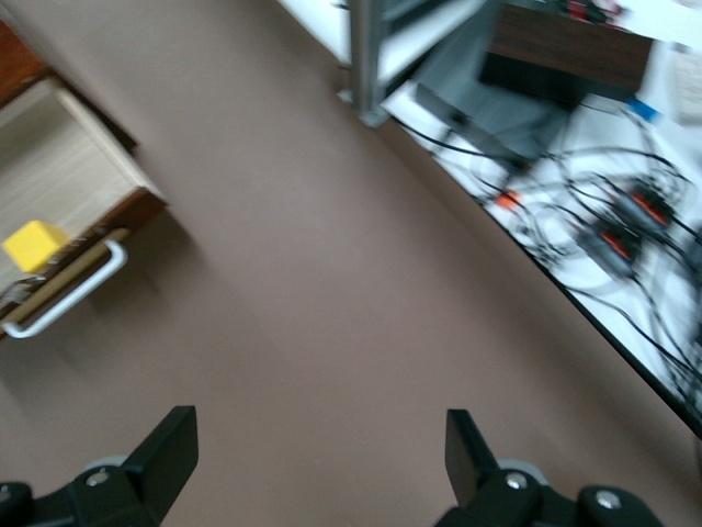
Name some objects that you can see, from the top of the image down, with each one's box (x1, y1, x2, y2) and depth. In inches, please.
1. dark brown wooden box: [480, 4, 653, 104]; 22.0 in
2. wooden drawer: [0, 77, 165, 338]; 22.7 in
3. blue object: [627, 98, 659, 123]; 25.2 in
4. black cable: [623, 111, 657, 170]; 25.3 in
5. black power adapter: [612, 182, 675, 243]; 24.5 in
6. black cable: [525, 203, 585, 264]; 24.8 in
7. black power adapter: [577, 218, 642, 279]; 24.3 in
8. yellow block: [2, 221, 69, 273]; 20.1 in

